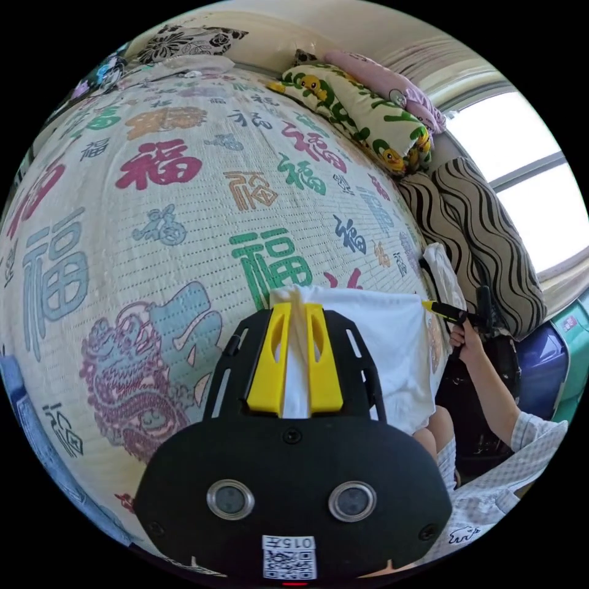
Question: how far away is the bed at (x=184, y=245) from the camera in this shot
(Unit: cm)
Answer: 15.0 cm or so.

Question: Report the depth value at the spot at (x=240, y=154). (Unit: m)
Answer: The spot at (x=240, y=154) sits about 0.213 m away.

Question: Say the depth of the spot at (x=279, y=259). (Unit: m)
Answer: 0.204 m or so.

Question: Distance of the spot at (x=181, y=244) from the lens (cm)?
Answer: It's roughly 14.9 cm from the lens.

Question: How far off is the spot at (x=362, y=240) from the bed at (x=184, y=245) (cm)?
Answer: My estimate is 29.6 cm.

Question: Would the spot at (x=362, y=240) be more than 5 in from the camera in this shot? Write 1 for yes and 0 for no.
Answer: 1

